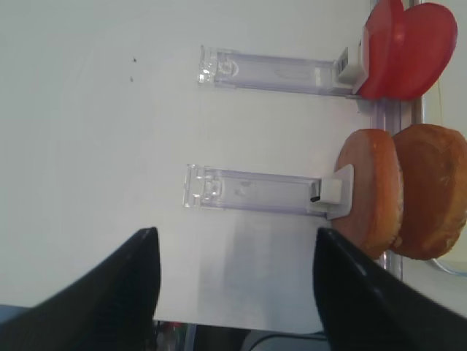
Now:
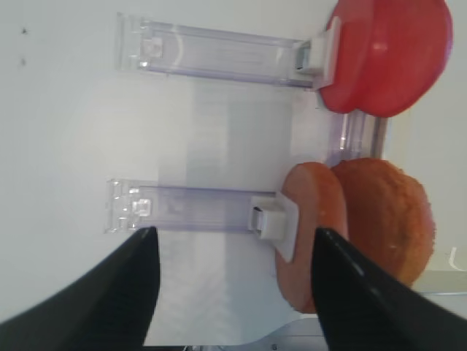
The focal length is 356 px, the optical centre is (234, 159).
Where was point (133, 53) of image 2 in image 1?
[209, 71]
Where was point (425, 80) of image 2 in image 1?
[441, 57]
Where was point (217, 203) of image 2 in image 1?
[277, 187]
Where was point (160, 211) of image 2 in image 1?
[227, 192]
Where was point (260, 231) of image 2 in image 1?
[318, 197]
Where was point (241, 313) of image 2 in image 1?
[303, 296]
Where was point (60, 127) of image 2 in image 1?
[154, 124]
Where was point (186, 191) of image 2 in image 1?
[250, 176]
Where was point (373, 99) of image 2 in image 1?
[403, 83]
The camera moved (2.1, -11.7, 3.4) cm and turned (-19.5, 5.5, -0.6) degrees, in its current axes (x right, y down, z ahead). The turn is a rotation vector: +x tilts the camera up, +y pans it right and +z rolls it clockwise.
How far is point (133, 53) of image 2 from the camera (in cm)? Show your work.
Same point in image 1: (209, 71)
Lens distortion: small
With the camera's turn undone = (209, 71) rotated by (19.5, -5.5, 0.6) degrees = (169, -78)
Shift in y = -78 - 53 = -131 px
Pixels from centre = -78 - 159 = -237 px
Depth = (focal length * move down - pixels from centre * move ahead) / shift = (356 * (-11.7) - (-237) * 3.4) / (-131) = (-4165.2 - (-805.8)) / (-131) = -3359.4 / (-131) = 25.6 cm
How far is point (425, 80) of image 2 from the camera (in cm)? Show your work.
Same point in image 1: (441, 57)
Lens distortion: small
With the camera's turn undone = (441, 57) rotated by (19.5, -5.5, 0.6) degrees = (430, -82)
Shift in y = -82 - 80 = -162 px
Pixels from centre = -82 - 159 = -241 px
Depth = (focal length * move down - pixels from centre * move ahead) / shift = (356 * (-11.7) - (-241) * 3.4) / (-162) = (-4165.2 - (-819.4)) / (-162) = -3345.8 / (-162) = 20.7 cm
